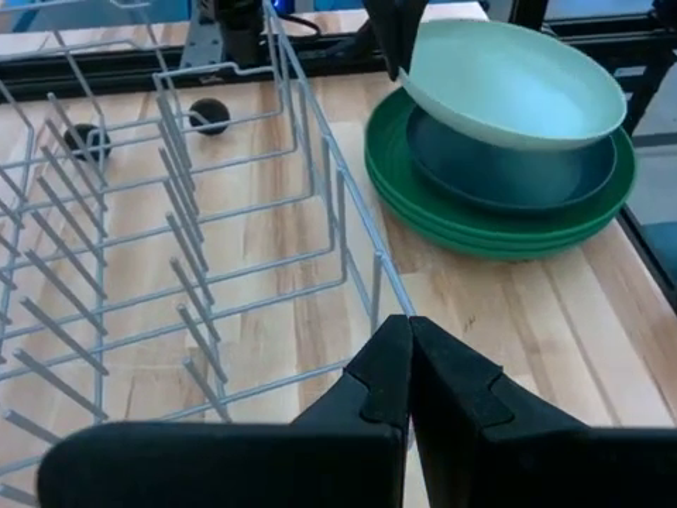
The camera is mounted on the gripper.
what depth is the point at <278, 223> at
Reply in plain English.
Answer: From the viewpoint of this photo, the point at <278, 223> is 45.1 cm away.
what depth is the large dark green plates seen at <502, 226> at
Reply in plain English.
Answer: From the viewpoint of this photo, the large dark green plates seen at <502, 226> is 36.3 cm away.
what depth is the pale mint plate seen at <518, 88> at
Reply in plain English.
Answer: From the viewpoint of this photo, the pale mint plate seen at <518, 88> is 41.0 cm away.
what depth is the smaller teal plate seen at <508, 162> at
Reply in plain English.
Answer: From the viewpoint of this photo, the smaller teal plate seen at <508, 162> is 42.2 cm away.
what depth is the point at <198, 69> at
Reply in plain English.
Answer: From the viewpoint of this photo, the point at <198, 69> is 53.6 cm away.
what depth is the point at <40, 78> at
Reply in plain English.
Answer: From the viewpoint of this photo, the point at <40, 78> is 58.9 cm away.
